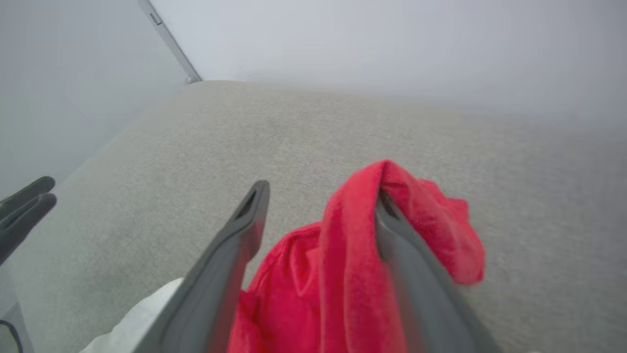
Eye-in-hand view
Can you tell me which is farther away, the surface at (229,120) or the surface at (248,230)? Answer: The surface at (229,120).
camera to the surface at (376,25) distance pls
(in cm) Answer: 41.8 cm.
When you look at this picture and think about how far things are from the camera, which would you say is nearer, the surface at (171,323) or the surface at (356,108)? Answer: The surface at (171,323).
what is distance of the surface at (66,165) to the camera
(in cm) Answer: 64.9 cm.
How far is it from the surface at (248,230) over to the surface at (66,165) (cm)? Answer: 88.6 cm.
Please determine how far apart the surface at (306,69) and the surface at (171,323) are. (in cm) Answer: 60.4 cm.
